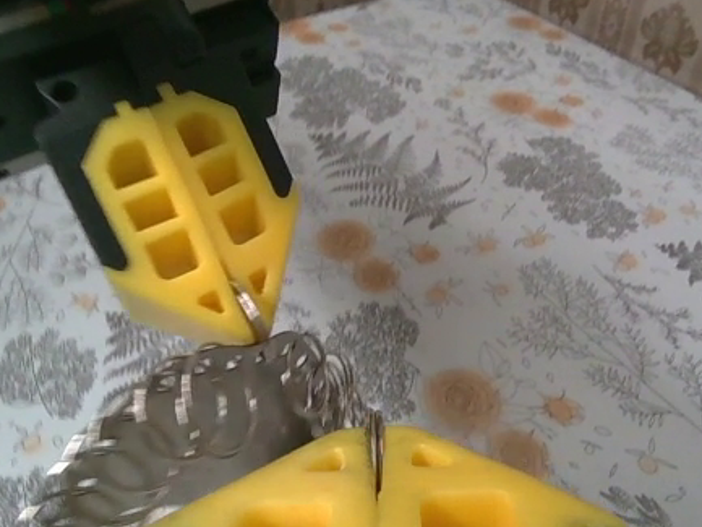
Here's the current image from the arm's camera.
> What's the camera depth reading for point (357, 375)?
14.5 inches.
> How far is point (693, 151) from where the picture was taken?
20.2 inches.
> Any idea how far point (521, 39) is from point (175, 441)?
25.2 inches.
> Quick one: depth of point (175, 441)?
5.4 inches.
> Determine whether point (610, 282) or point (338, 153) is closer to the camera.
Point (610, 282).
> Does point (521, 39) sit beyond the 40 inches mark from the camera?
No.
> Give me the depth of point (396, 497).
2.8 inches.
